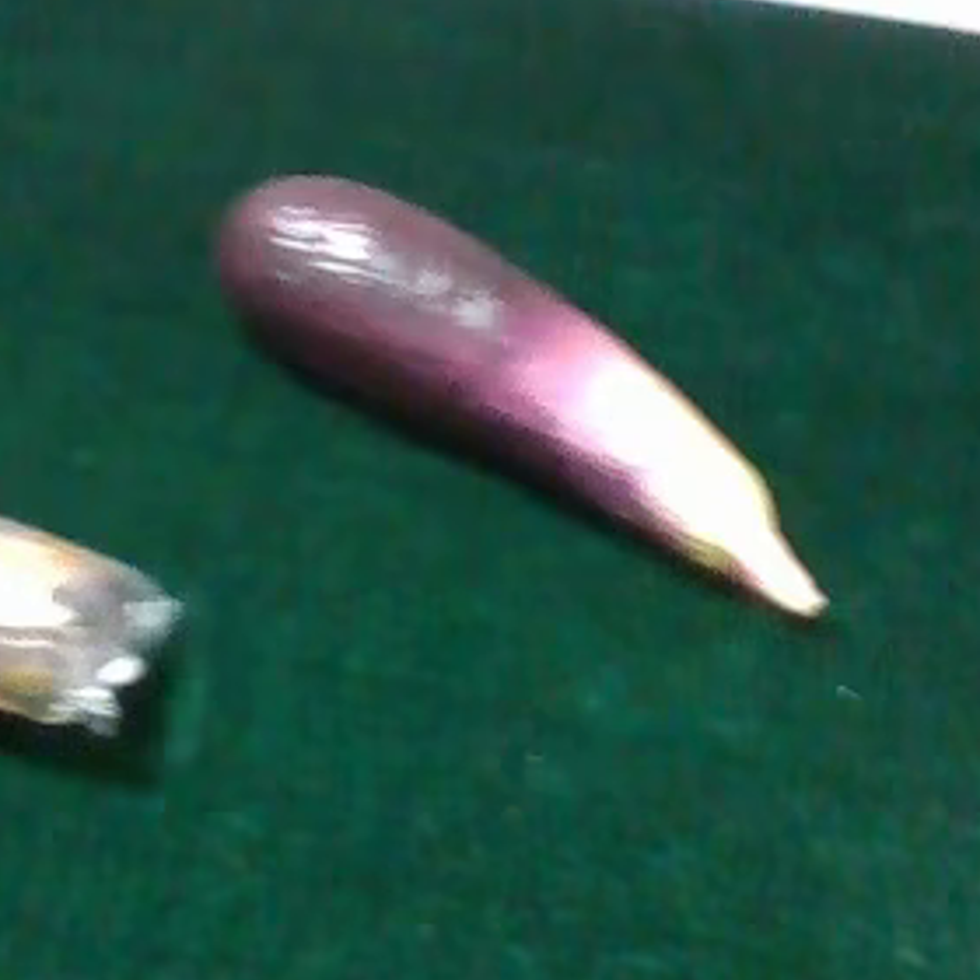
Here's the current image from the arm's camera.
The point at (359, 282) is 37 mm above the table.
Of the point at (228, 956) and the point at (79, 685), the point at (79, 685) is higher.
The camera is 375 mm above the table.
